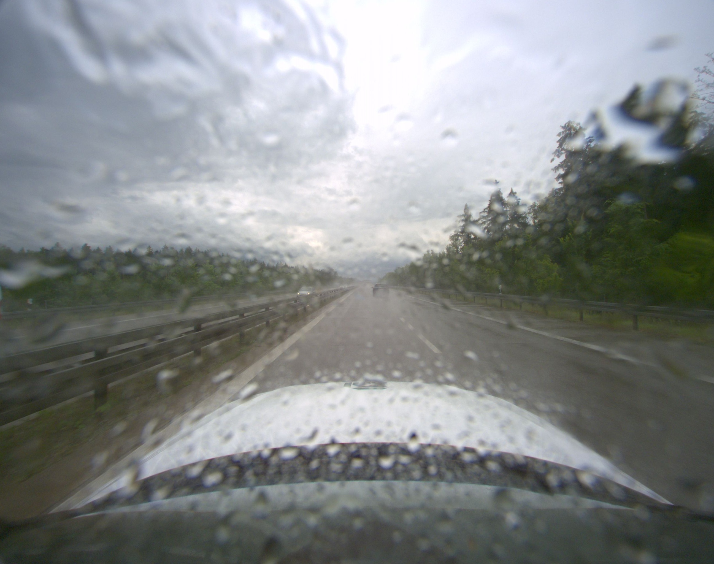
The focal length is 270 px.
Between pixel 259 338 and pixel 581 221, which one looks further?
pixel 581 221

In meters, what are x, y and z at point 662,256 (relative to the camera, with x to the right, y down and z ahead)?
(12.54, -1.00, 11.13)

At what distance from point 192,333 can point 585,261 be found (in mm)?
18043

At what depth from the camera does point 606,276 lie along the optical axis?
1226 centimetres

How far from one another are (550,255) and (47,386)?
70.0 feet

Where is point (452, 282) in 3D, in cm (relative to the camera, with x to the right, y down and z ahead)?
(1178, 25, 3464)

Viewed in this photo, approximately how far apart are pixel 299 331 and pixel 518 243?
720 inches

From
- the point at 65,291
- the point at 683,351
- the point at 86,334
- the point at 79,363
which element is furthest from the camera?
the point at 86,334

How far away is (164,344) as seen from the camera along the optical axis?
4.11 m

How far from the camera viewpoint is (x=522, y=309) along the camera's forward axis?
15.0m

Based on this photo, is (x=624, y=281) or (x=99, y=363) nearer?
(x=99, y=363)

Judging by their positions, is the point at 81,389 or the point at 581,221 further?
the point at 581,221

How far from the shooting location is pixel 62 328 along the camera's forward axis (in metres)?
9.07

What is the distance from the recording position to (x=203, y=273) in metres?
32.5

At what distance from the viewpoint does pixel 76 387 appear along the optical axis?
2.87 metres

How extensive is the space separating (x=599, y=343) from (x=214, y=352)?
9132 mm

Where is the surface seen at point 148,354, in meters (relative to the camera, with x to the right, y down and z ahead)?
(-2.99, 1.03, 3.75)

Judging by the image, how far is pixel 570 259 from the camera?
14.9 m

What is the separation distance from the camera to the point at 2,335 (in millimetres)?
7602

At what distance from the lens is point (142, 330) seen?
4039 mm

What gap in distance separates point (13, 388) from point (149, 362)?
1.17 meters

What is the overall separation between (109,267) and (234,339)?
807 inches

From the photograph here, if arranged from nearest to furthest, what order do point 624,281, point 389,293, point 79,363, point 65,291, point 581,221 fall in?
point 79,363 < point 65,291 < point 624,281 < point 581,221 < point 389,293
